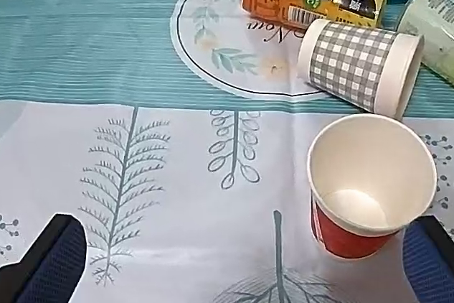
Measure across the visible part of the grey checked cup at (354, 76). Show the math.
Physical span ≈ 5.7 cm
Endpoints: (347, 102), (368, 28)
Apparent span = √((368 − 347)² + (102 − 28)²) = 77 px
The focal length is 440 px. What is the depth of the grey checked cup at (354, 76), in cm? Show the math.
Distance from the camera = focal length × physical span ÷ apparent span = 440 × 5.7 ÷ 77 = 32.6 cm
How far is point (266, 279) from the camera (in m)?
0.257
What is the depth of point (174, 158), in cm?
31.6
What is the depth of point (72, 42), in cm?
39.9
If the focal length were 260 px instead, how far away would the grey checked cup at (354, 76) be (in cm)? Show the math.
Distance from the camera = focal length × physical span ÷ apparent span = 260 × 5.7 ÷ 77 = 19.2 cm
